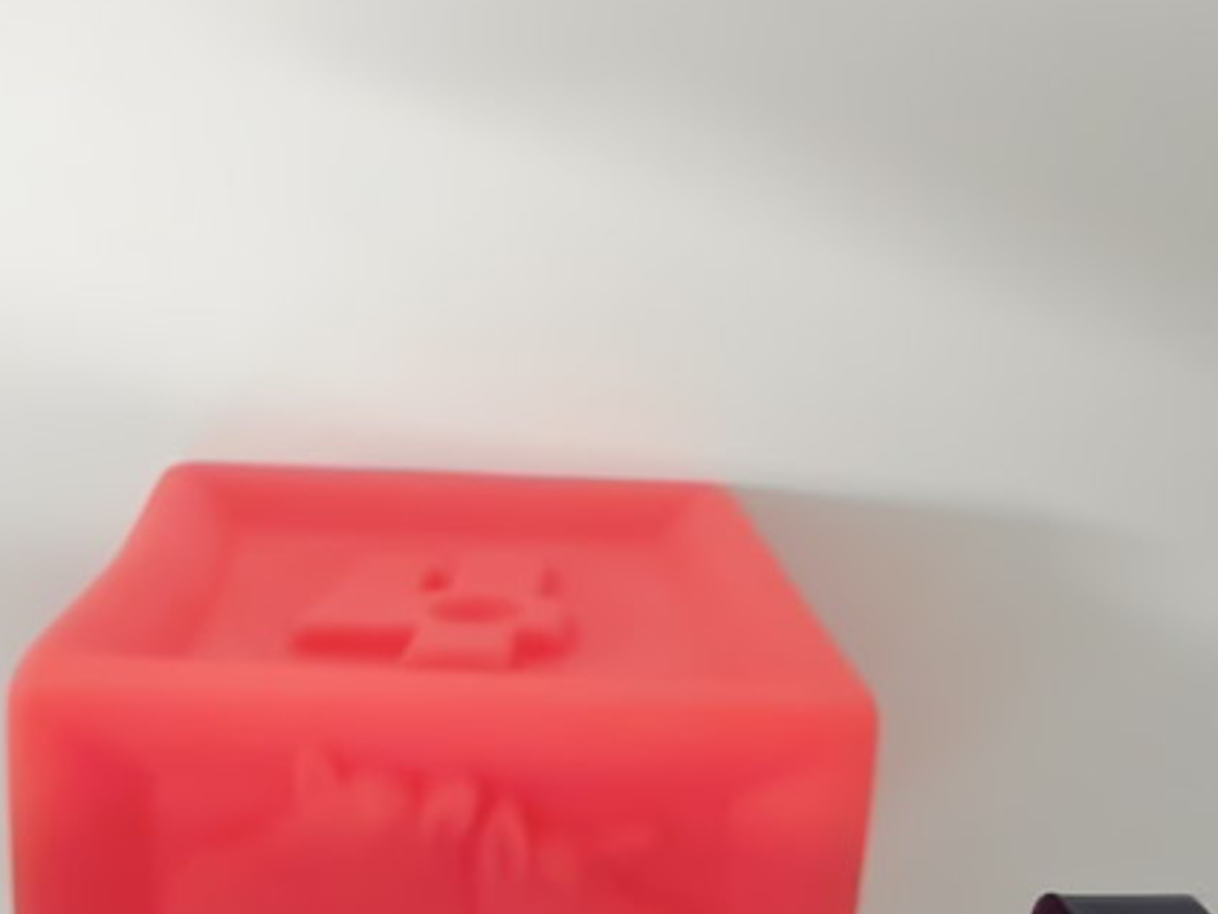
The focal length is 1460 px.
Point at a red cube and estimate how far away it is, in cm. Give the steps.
Location: (438, 796)
Opposite edges: (15, 847), (860, 847)
Apparent size = 860 - 15 = 845 px
Physical size: about 5.3 cm
Depth = focal length * physical size / apparent size = 1460 * 5.3 / 845 = 9.2 cm
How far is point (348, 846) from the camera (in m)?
0.091
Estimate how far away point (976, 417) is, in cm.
13.5
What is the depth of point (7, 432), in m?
0.136
